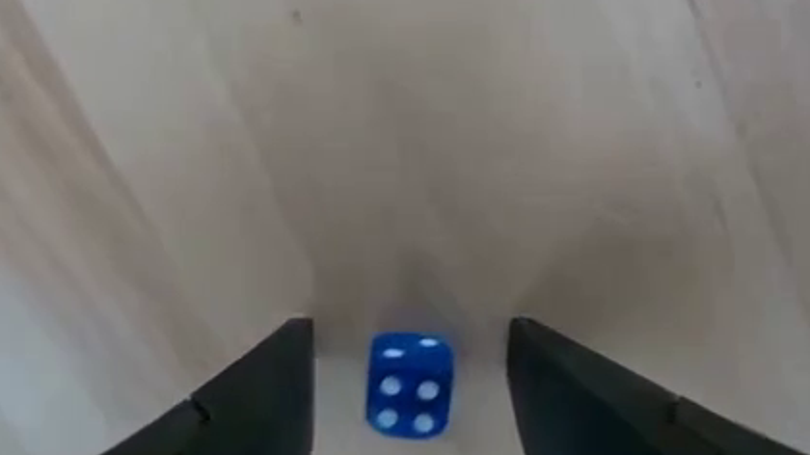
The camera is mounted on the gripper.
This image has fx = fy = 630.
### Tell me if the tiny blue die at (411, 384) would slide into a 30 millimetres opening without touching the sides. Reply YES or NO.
YES

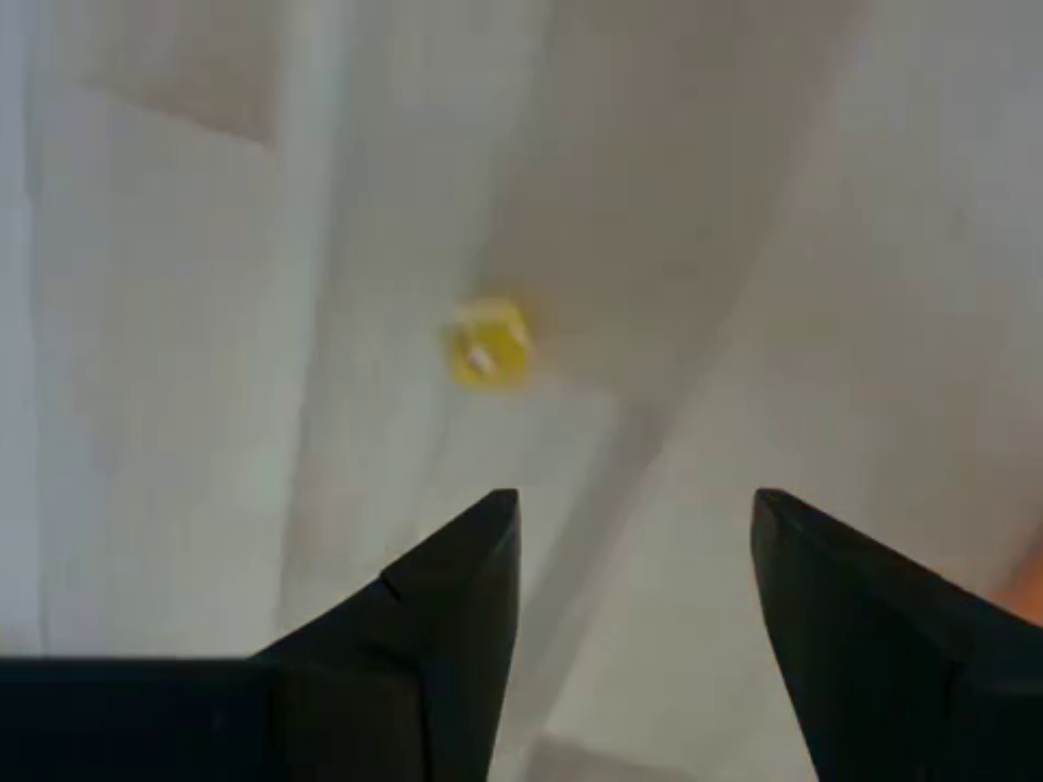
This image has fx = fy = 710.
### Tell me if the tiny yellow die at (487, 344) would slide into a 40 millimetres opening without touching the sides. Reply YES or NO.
YES

